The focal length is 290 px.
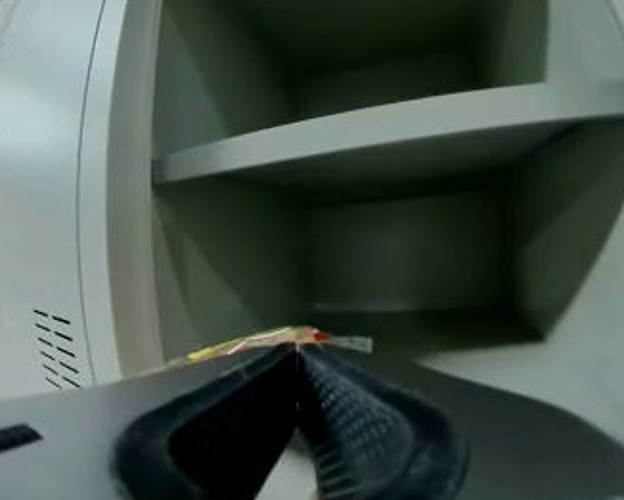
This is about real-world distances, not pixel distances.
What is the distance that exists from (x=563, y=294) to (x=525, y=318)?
0.123m

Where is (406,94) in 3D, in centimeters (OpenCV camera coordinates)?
(16.6, -26.1, 43.7)

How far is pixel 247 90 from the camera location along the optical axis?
32.0cm

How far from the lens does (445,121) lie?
12.4 cm

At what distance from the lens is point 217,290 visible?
0.266m

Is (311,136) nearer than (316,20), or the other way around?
(311,136)

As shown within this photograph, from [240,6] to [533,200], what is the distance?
1.414 ft

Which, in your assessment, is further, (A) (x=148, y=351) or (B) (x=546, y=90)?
(A) (x=148, y=351)

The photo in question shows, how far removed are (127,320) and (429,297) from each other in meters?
0.443

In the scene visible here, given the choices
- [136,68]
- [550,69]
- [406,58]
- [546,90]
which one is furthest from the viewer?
[406,58]

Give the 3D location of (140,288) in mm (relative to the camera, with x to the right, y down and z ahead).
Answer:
(-93, 24, 146)

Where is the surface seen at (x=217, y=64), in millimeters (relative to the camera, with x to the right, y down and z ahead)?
(-102, -195, 257)

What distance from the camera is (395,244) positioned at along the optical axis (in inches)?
18.91

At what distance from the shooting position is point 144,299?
0.148m

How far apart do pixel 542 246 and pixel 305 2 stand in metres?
0.410

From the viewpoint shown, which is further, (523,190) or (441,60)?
(441,60)

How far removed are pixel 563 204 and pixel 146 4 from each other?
37.3 centimetres

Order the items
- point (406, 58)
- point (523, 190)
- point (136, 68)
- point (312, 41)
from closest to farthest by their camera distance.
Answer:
point (136, 68), point (523, 190), point (312, 41), point (406, 58)

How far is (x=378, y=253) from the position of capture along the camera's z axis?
0.491 m

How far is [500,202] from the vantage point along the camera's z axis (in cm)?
40.1

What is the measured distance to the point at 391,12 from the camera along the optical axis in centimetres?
31.1

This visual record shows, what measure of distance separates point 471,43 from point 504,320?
16.57 inches

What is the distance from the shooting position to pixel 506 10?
209 millimetres
